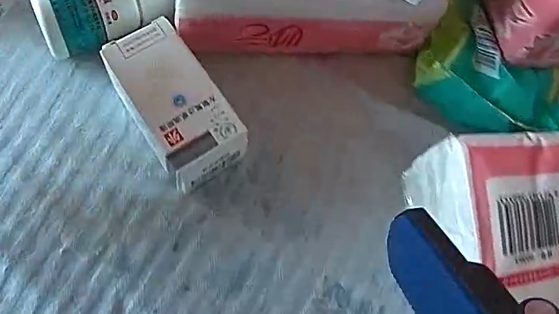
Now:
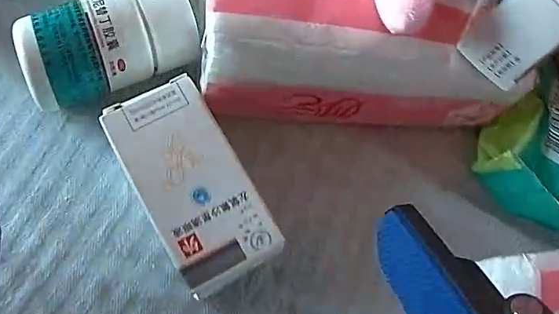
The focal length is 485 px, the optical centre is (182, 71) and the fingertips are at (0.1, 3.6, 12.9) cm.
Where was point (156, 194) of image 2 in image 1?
[145, 101]
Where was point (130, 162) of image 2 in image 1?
[124, 82]
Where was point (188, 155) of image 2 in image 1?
[168, 71]
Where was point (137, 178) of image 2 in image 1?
[130, 94]
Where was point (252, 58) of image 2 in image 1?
out of view
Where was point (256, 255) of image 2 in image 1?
[225, 142]
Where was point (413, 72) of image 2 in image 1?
out of view
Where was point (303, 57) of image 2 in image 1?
out of view
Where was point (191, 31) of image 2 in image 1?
out of view
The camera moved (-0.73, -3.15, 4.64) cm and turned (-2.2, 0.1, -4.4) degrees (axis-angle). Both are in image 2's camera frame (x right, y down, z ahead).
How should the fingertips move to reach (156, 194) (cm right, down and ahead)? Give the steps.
Same point in image 1: (145, 101)
Lens distortion: small
Corrected for the turn = (145, 101) rotated by (2.2, -0.1, 4.4) degrees = (143, 79)
Shift in y = 79 - 194 = -115 px
Pixels from centre = 79 - 71 = 8 px
Depth = (focal length * move down - pixels from centre * move ahead) / shift = (485 * (-3.15) - 8 * 4.64) / (-115) = (-1527.75 - 37.12) / (-115) = -1564.87 / (-115) = 13.6 cm
Right of the camera = (x - centre x) * depth / focal length = (156 - 182) * 13.6 / 485 = -0.7 cm
Down from the camera = (y - centre y) * depth / focal length = (194 - 71) * 13.6 / 485 = 3.4 cm
From the fingertips = (right, down, depth) - fingertips = (-0.7, 3.4, 13.6) - (0.1, 3.6, 12.9) = (-0.8, -0.2, 0.7) cm
Between the fingers? maybe
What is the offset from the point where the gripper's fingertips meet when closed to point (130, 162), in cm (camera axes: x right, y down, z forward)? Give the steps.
Same point in image 1: (124, 82)
Lens distortion: small
Corrected for the turn = (124, 82) rotated by (2.2, -0.1, 4.4) degrees = (123, 59)
Shift in y = 59 - 162 = -103 px
Pixels from centre = 59 - 71 = -12 px
Depth = (focal length * move down - pixels from centre * move ahead) / shift = (485 * (-3.15) - (-12) * 4.64) / (-103) = (-1527.75 - (-55.68)) / (-103) = -1472.07 / (-103) = 14.3 cm
Right of the camera = (x - centre x) * depth / focal length = (130 - 182) * 14.3 / 485 = -1.5 cm
Down from the camera = (y - centre y) * depth / focal length = (162 - 71) * 14.3 / 485 = 2.7 cm
From the fingertips = (right, down, depth) - fingertips = (-1.5, 2.7, 14.3) - (0.1, 3.6, 12.9) = (-1.6, -0.9, 1.4) cm
Between the fingers? no
